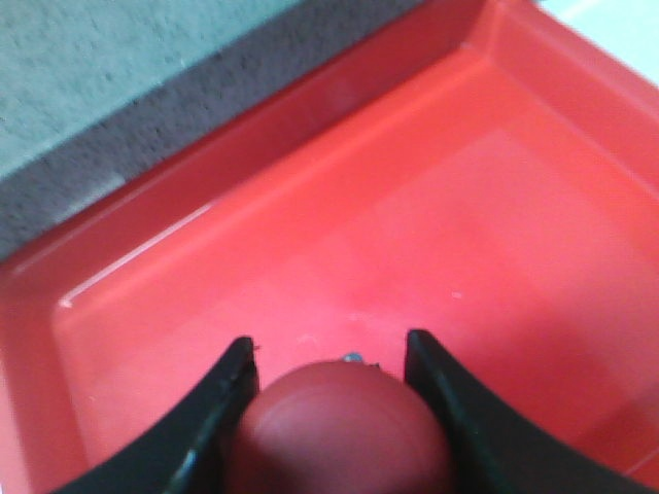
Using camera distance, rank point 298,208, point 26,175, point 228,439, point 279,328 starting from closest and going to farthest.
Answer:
1. point 228,439
2. point 26,175
3. point 279,328
4. point 298,208

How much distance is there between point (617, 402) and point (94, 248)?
251 mm

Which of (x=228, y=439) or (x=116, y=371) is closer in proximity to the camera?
(x=228, y=439)

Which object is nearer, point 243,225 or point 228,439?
point 228,439

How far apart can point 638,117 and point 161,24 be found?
0.208 meters

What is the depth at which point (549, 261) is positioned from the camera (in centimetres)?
22.4

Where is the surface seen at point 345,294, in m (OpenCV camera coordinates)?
(0.009, 0.028, 0.239)

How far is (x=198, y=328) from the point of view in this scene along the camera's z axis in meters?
0.250

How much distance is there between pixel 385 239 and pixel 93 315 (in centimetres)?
15.9

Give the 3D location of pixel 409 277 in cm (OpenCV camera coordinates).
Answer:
(3.9, 2.0, 23.6)

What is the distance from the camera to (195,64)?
0.209 m

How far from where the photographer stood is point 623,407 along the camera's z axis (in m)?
0.195

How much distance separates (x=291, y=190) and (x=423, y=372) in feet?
0.608

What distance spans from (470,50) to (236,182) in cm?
14.5

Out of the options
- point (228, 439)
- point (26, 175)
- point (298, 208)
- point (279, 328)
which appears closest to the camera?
point (228, 439)

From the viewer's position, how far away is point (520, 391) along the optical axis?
0.672ft

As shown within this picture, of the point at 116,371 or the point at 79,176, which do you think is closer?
the point at 79,176

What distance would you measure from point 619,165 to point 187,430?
231 mm

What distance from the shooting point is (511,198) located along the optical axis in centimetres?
24.1

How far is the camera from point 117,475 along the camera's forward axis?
66 millimetres

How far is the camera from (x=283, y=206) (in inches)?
10.56

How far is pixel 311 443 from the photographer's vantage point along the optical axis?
3.30 inches

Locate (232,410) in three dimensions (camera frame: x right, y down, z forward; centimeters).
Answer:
(-1.6, 3.0, 8.8)
